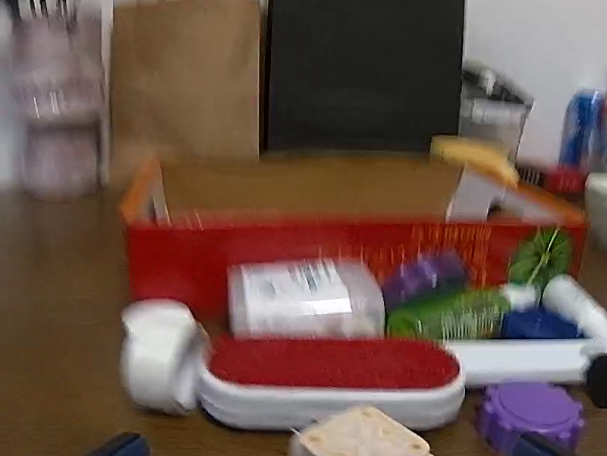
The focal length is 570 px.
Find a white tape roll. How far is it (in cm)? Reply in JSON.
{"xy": [165, 340], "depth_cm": 25.4}
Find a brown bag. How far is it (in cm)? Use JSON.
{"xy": [185, 52], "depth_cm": 67.6}
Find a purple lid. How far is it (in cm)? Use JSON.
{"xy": [514, 409], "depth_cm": 26.1}
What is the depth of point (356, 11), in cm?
64.9
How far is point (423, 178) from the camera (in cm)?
59.3
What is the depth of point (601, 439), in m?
0.268
